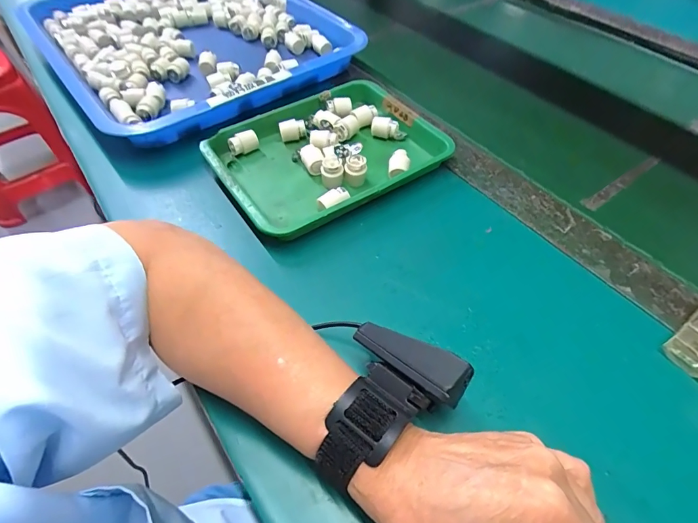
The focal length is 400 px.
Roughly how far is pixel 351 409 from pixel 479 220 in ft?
0.760

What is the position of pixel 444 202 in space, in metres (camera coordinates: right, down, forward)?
(0.091, -0.056, 0.381)

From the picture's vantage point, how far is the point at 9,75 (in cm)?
122.6

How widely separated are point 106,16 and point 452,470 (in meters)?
0.746

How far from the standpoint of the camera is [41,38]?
0.566 m

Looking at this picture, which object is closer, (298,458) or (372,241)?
(298,458)

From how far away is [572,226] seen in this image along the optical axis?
364 millimetres

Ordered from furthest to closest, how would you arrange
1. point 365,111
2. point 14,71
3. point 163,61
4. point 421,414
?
point 14,71 → point 163,61 → point 365,111 → point 421,414

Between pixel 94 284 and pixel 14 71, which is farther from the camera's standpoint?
pixel 14 71

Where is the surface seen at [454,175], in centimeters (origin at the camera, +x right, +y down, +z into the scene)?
(10.8, -8.8, 41.0)

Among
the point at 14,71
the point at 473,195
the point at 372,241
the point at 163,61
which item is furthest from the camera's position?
the point at 14,71

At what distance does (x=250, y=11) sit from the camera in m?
0.583

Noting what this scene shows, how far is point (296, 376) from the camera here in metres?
0.217

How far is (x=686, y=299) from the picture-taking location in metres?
0.314

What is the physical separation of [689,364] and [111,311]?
1.211 feet

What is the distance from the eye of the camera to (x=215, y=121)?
43.7 cm

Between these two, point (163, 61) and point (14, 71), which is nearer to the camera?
point (163, 61)

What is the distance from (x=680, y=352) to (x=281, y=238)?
0.307 m

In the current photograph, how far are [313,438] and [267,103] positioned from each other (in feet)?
1.329

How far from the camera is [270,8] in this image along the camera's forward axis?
60.1cm

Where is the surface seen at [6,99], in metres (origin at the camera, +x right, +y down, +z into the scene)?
(-1.084, -0.513, 1.266)

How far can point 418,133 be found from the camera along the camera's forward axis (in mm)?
431

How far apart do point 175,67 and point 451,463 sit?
52.5 cm
